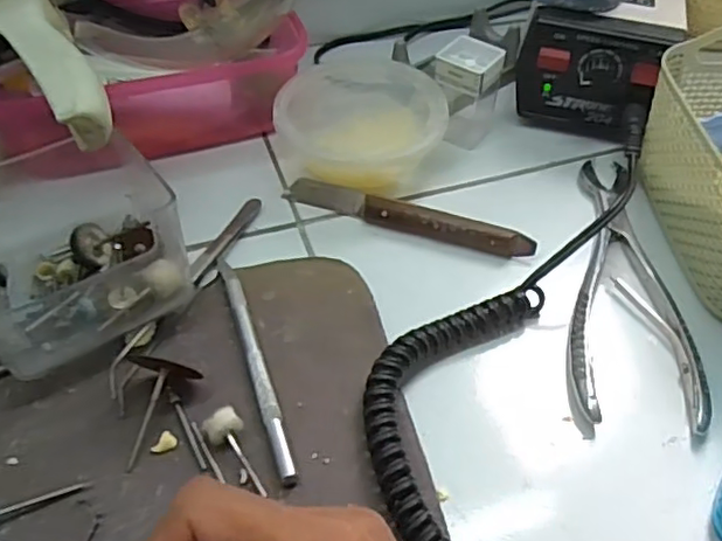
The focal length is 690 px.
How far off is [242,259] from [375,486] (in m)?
0.150

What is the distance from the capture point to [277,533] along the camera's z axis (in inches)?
7.87

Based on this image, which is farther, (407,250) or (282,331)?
(407,250)

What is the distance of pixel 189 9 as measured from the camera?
1.365ft

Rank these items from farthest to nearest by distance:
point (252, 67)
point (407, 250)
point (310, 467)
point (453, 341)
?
1. point (252, 67)
2. point (407, 250)
3. point (453, 341)
4. point (310, 467)

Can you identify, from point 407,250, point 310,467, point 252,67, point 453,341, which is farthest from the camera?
point 252,67

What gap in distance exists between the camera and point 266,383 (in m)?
0.330

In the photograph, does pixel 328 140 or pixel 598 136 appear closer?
pixel 328 140

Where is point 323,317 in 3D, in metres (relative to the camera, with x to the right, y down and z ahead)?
(-0.019, 0.024, 0.361)

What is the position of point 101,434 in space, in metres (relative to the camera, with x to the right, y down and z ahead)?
(-0.114, 0.072, 0.322)

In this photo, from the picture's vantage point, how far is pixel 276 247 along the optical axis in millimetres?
398

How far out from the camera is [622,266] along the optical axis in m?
0.390

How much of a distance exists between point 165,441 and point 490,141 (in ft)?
0.909

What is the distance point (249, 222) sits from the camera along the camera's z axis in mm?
408

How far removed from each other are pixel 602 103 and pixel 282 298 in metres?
0.244

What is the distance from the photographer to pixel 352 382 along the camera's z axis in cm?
33.3

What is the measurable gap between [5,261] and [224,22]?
0.185 m

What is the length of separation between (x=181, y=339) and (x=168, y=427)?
0.164 feet

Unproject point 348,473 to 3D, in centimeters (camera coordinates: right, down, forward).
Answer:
(-0.5, 8.7, 30.6)

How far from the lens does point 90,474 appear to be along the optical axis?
1.012 ft

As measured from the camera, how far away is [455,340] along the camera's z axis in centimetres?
34.3

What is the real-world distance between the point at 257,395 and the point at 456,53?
0.253m

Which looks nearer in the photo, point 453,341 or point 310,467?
point 310,467
